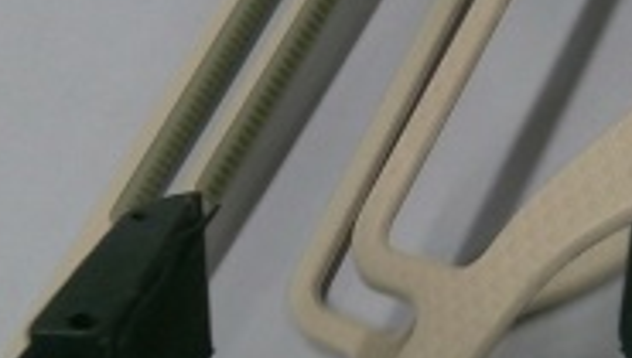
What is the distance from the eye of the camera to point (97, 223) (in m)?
0.175

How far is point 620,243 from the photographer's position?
12.7 centimetres

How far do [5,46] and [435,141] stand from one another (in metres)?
0.138

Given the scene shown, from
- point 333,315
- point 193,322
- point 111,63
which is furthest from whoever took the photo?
point 111,63

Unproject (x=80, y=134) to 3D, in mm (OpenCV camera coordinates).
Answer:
(-61, -11, 194)

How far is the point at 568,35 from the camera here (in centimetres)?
15.1

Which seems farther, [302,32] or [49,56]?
[49,56]

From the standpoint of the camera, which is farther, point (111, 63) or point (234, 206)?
point (111, 63)

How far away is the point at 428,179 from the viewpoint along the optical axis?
5.87 inches

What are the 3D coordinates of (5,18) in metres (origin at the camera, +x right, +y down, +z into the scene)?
(-0.093, -0.048, 0.227)

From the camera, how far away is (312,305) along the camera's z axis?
14.6 centimetres

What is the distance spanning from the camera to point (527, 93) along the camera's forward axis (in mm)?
149

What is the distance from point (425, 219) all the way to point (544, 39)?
46 mm

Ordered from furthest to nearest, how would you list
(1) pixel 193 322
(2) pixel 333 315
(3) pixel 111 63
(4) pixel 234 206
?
1. (3) pixel 111 63
2. (4) pixel 234 206
3. (2) pixel 333 315
4. (1) pixel 193 322

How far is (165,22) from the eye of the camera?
0.653 ft

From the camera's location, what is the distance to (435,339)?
8.7 cm

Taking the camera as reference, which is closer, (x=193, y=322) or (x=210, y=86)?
(x=193, y=322)

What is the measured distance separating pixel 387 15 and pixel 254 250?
0.062 meters

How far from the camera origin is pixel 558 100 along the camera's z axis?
0.478 ft

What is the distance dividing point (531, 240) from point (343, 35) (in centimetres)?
9.7

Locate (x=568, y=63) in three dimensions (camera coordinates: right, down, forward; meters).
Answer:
(0.051, -0.023, 0.148)

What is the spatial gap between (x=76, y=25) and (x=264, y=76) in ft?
0.225

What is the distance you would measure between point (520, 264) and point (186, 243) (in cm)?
4.0
